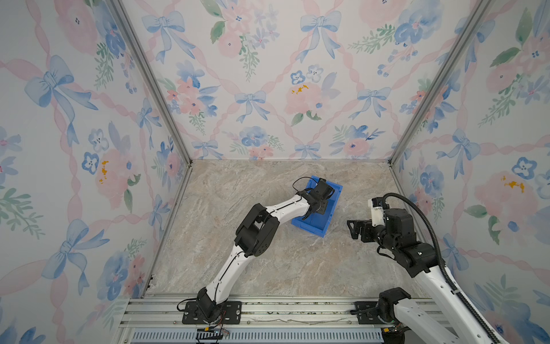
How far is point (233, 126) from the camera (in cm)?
108.9
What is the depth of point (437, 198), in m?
0.92
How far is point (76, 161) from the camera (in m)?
0.55
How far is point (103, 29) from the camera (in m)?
0.66
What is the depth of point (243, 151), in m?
1.21
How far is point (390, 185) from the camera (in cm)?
112.3
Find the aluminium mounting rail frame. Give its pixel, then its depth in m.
(265, 319), 0.747 m
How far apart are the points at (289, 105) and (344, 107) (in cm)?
26.0
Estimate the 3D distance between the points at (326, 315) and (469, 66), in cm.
102.9
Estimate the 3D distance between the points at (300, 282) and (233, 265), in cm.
32.7
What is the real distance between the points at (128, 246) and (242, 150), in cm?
69.0
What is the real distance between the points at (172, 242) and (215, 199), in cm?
26.6
